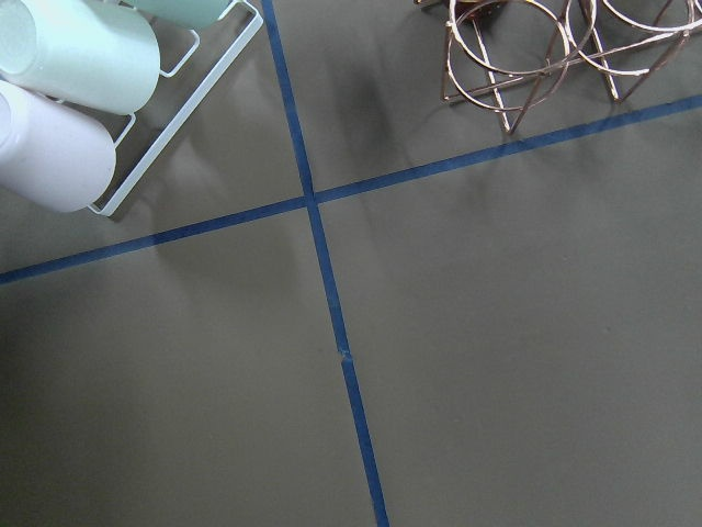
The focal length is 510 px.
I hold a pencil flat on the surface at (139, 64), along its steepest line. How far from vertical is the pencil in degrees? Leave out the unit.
19
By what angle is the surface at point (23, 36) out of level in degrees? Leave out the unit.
20
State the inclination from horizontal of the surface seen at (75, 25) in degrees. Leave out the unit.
64
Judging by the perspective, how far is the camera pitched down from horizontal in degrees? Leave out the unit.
81
